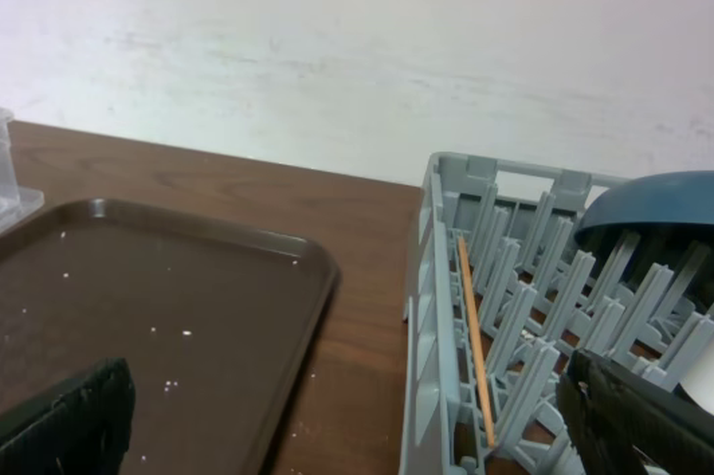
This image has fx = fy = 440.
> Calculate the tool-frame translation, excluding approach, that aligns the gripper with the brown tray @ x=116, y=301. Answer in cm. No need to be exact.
left 18 centimetres / down 13 centimetres
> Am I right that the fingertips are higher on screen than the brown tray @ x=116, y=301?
no
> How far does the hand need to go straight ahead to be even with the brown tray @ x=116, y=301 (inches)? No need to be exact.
about 9 inches
